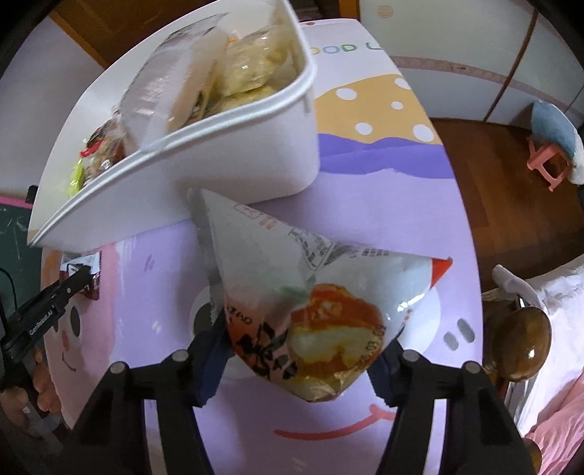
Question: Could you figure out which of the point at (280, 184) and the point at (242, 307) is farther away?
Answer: That would be the point at (280, 184).

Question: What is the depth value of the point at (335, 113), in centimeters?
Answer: 16.0 cm from the camera.

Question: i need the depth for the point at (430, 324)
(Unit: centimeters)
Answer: Roughly 11.1 cm.

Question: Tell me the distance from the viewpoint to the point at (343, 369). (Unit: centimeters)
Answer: Around 6.8 cm.

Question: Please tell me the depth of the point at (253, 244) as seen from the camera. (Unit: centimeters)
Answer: Depth: 8.9 cm.

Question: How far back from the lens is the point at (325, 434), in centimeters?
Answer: It's roughly 10.6 cm from the lens.

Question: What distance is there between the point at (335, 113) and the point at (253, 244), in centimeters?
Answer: Somewhere around 13.3 cm.

